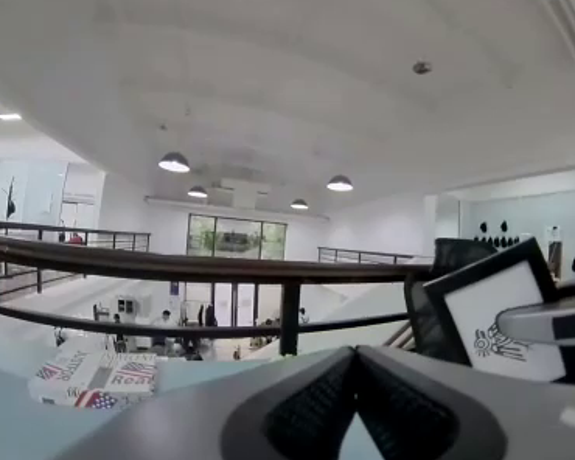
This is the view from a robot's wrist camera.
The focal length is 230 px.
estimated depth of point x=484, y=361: 0.16 m.
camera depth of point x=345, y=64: 2.82 m.
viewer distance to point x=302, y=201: 6.62 m.
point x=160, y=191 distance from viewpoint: 6.67 m.
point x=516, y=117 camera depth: 1.97 m.
